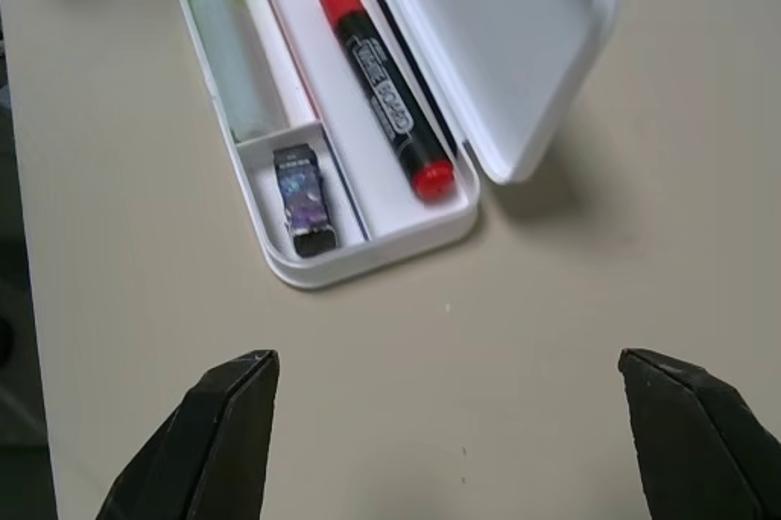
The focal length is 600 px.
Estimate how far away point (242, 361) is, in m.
0.114
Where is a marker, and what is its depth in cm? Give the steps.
Location: (430, 171)
Opposite edges: (366, 94), (401, 75)
Size in the image = √((401 − 366)² + (94 − 75)²) = 40 px
True size ≈ 1.6 cm
Distance from the camera = focal length × true size ÷ size in the image = 600 × 1.6 ÷ 40 = 24.0 cm
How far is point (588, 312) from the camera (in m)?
0.221
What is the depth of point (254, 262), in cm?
23.1
